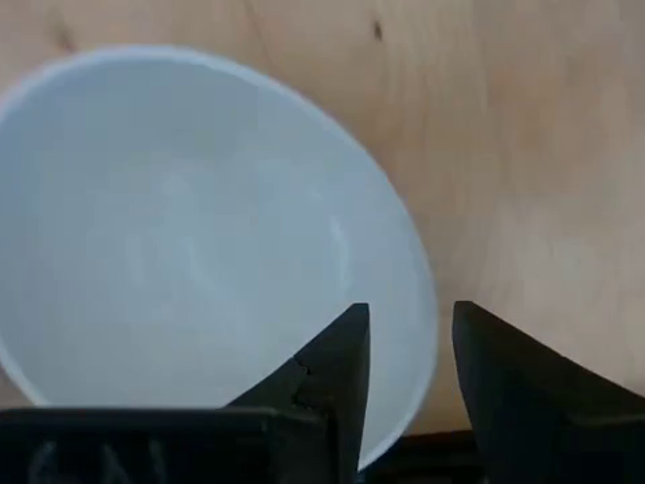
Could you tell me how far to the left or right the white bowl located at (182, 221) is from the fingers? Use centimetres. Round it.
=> 9 centimetres to the left to line up with the white bowl located at (182, 221).
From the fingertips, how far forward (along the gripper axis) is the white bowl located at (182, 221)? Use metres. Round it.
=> The white bowl located at (182, 221) is 0.08 metres ahead.
